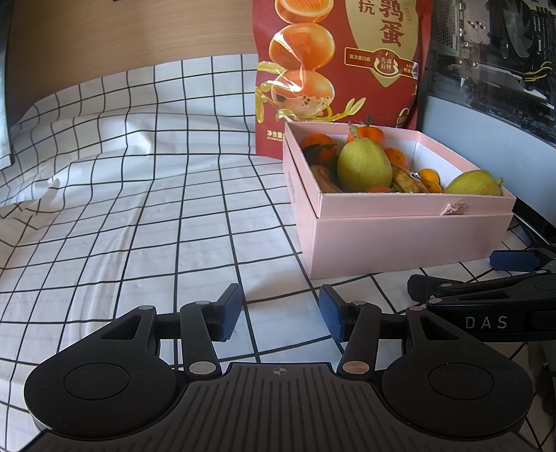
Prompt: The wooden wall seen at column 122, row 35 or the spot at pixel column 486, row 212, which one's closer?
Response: spot at pixel column 486, row 212

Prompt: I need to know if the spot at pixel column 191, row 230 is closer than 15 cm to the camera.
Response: no

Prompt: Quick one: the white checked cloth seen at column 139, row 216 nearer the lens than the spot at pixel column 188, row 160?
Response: yes

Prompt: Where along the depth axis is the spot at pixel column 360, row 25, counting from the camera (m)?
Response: 0.248

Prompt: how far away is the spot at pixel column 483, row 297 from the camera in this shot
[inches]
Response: 3.6

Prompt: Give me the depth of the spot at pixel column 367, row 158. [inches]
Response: 9.3

